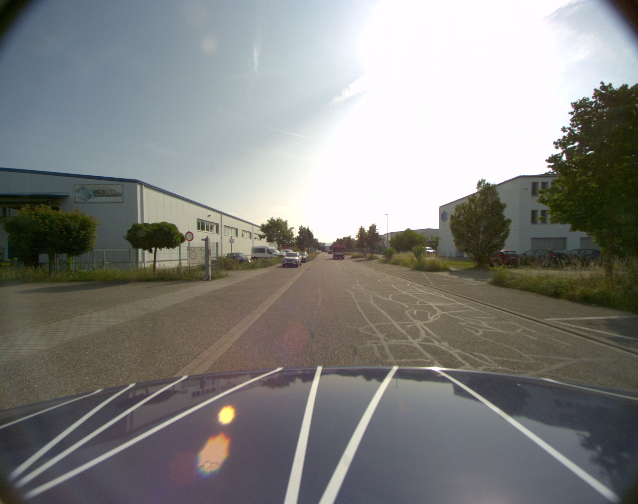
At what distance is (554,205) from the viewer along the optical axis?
23.0 feet

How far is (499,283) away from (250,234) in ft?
149

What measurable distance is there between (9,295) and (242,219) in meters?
34.9

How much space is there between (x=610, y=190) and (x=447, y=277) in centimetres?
839

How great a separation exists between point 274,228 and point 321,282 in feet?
96.1

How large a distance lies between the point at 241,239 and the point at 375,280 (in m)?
35.2

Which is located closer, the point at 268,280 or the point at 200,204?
the point at 268,280

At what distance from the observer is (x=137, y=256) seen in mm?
19070

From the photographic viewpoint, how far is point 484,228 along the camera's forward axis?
637 inches

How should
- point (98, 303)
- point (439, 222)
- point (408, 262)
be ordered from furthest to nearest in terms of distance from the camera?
point (439, 222)
point (408, 262)
point (98, 303)

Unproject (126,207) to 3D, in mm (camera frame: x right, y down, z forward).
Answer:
(-16458, -3974, 18990)

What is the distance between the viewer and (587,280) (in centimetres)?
720

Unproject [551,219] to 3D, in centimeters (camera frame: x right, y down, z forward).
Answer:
(769, -117, 746)

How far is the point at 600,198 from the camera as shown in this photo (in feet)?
19.8

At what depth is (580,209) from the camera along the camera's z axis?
20.9 feet

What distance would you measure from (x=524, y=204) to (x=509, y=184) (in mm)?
3056

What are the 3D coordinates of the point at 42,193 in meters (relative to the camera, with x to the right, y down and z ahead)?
(-23.69, -5.20, 19.09)

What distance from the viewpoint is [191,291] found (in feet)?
30.5

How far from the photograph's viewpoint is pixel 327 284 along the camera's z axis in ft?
38.6

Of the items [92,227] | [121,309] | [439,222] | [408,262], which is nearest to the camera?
[121,309]

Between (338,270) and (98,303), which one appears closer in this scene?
(98,303)

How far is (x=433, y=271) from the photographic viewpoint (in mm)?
16223

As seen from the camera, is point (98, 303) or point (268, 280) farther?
point (268, 280)
